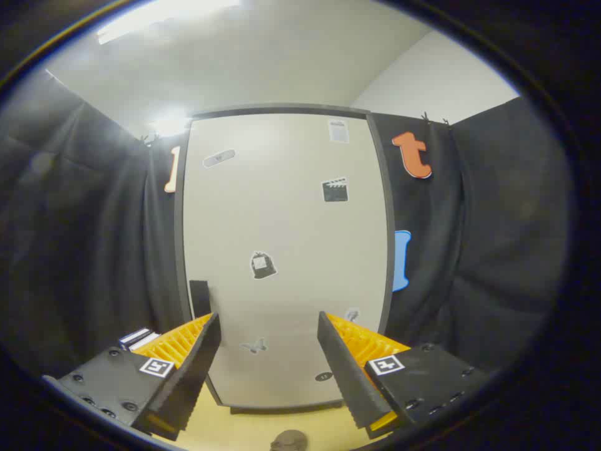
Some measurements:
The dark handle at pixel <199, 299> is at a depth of 25.4 cm.
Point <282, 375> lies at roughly 27.3 cm from the camera.
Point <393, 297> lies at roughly 80.6 cm from the camera.
